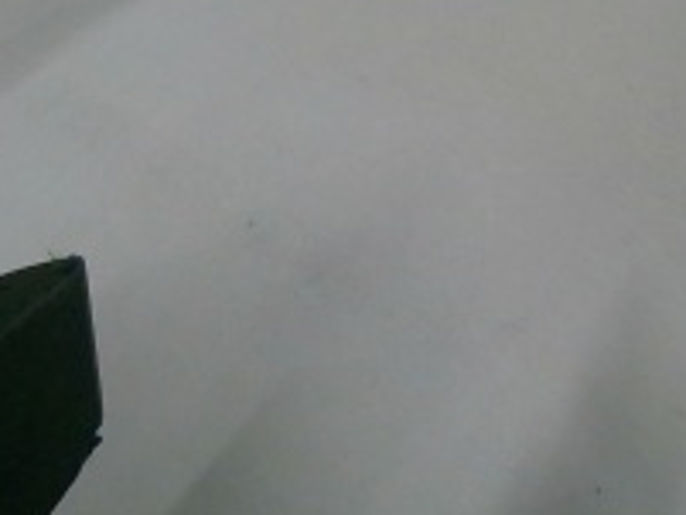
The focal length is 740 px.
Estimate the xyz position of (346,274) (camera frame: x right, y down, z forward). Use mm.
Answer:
(1, 3, 147)

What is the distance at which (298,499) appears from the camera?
12.1 cm

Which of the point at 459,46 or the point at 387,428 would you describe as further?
the point at 459,46

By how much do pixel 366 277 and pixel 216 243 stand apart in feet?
0.10

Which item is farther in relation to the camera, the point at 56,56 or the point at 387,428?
the point at 56,56

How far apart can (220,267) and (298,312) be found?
0.059 feet

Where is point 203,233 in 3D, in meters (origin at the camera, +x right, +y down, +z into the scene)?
(-0.028, -0.005, 0.150)

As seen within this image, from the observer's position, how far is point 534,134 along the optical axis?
0.17m

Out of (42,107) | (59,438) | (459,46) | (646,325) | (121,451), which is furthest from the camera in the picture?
(459,46)

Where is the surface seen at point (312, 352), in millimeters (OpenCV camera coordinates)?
(-5, 17, 137)

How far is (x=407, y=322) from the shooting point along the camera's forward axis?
142 mm

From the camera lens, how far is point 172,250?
14.7 cm

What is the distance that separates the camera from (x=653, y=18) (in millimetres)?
207

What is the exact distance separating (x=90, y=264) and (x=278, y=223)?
0.04 metres

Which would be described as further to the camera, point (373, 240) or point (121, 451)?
point (373, 240)

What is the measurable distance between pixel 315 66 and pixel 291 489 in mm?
104

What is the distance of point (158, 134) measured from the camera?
16.5 centimetres

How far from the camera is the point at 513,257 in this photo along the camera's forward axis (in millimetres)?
153

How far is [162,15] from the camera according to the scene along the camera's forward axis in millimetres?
188

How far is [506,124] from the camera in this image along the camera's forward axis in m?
0.18

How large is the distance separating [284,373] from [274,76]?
78 mm

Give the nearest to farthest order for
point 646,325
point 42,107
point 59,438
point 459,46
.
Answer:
point 59,438 < point 646,325 < point 42,107 < point 459,46

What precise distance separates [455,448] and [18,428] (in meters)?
0.08
